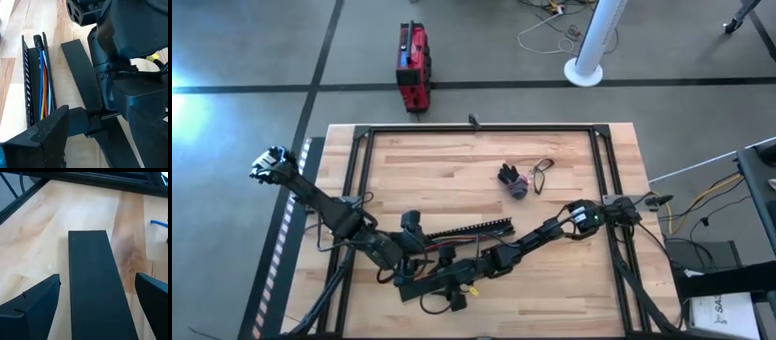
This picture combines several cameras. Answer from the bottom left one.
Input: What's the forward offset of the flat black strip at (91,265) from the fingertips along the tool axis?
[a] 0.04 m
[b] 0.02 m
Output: a
